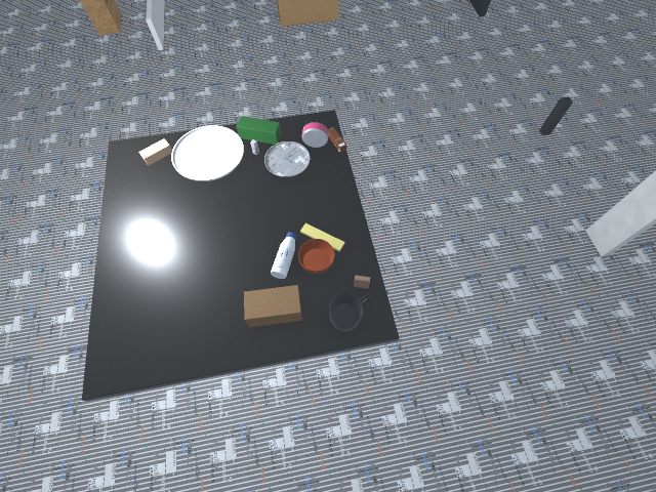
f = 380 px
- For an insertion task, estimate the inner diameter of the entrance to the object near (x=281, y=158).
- 144 mm
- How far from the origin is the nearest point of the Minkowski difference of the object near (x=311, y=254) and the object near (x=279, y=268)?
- 17 mm
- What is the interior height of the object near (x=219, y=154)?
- 18 mm
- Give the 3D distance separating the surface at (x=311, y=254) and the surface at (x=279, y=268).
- 110 mm
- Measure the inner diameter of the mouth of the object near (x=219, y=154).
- 224 mm
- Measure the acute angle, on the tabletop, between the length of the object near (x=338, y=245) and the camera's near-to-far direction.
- 60°
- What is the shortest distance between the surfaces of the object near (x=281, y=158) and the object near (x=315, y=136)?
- 11 mm
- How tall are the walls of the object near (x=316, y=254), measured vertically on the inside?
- 37 mm
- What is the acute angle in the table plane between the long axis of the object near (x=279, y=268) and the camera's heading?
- 15°
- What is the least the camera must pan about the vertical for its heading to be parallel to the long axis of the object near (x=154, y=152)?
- 51°
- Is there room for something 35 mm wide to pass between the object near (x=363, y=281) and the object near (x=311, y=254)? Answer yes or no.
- yes
